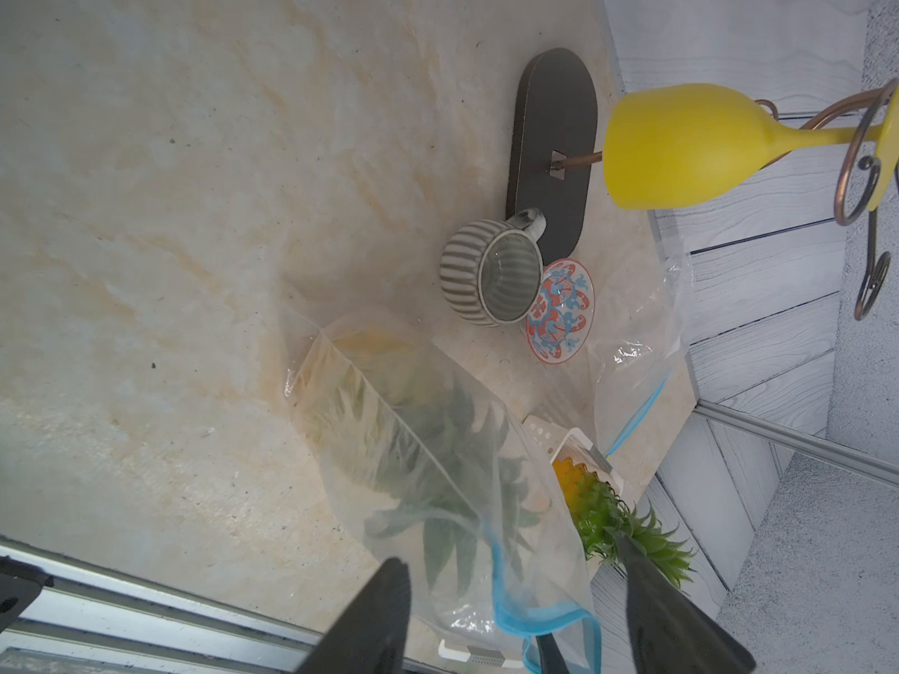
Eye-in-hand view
Turn the image a quarter turn counterclockwise. Which of the striped mug or the pineapple would then be further right?
the pineapple
Should a stitched panorama frame go on the left or right edge to reveal more space on the pineapple's side of the gripper?
right
If the photo is cropped starting at the lower edge, would the striped mug be removed before the pineapple?
no
